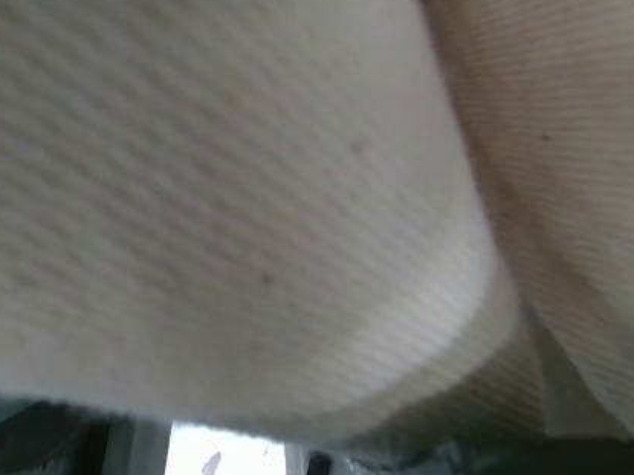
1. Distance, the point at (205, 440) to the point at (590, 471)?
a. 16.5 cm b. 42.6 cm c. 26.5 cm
a
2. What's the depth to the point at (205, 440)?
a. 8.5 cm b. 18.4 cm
b
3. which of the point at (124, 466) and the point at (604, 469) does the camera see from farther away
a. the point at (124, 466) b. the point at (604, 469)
a
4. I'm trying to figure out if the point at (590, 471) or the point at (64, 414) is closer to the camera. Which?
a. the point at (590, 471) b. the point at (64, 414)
a
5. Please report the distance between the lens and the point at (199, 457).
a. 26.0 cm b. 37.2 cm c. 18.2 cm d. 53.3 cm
c
